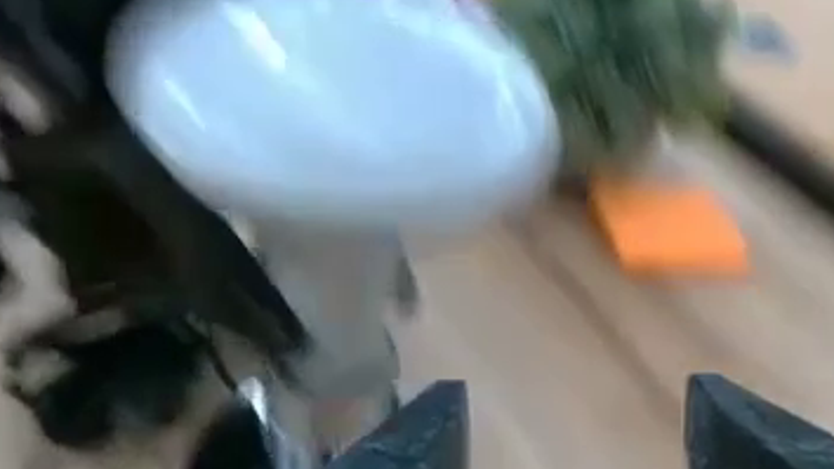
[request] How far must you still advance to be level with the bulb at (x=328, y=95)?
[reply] 0.068 meters.
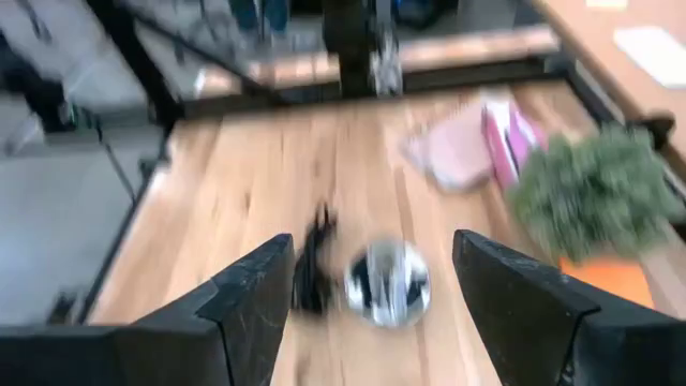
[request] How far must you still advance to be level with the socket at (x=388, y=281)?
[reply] 0.234 meters.
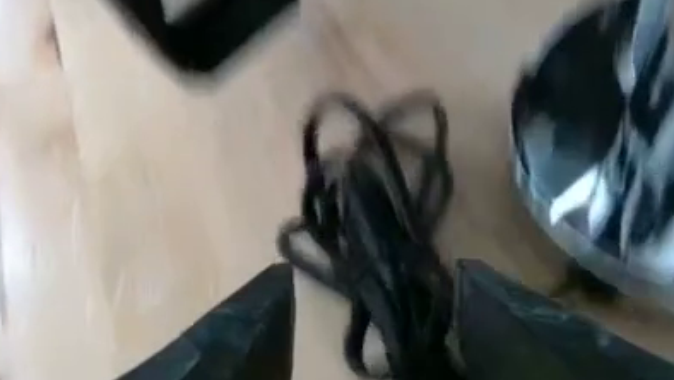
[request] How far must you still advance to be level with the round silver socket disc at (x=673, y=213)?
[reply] 0.024 meters.
